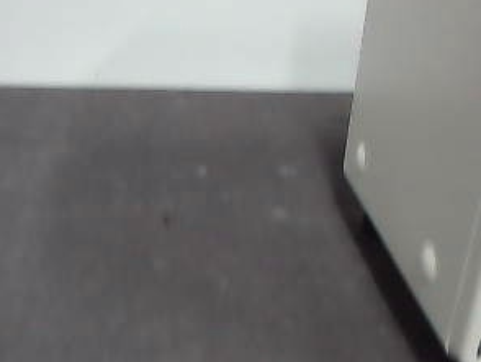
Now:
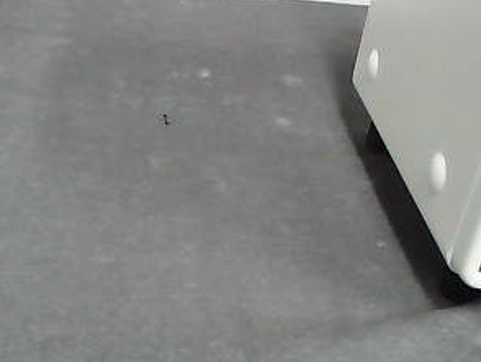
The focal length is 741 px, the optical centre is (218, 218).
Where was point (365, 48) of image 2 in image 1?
[353, 140]
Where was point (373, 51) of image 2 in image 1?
[360, 145]
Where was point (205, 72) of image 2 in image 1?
[203, 170]
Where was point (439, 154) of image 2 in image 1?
[428, 244]
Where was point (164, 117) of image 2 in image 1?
[165, 217]
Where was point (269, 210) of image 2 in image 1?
[270, 304]
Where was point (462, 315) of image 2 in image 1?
out of view
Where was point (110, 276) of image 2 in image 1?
out of view
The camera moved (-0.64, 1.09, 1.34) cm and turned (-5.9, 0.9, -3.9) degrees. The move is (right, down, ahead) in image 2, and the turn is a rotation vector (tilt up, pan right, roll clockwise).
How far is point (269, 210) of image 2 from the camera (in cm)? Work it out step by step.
In image 1: (270, 304)
Lens distortion: small
Without the rotation = (270, 304) rotated by (5.9, -0.9, 3.9) degrees = (255, 230)
Disparity in y = 230 - 210 = 20 px
Pixels from centre = 230 - 218 = 12 px
Depth = (focal length * move down - pixels from centre * move ahead) / disparity = (741 * 1.09 - 12 * 1.34) / 20 = (807.69 - 16.08) / 20 = 791.61 / 20 = 39.6 cm
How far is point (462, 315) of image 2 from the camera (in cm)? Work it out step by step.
In image 1: out of view, so can't triangulate
Depth ~ 33.6 cm
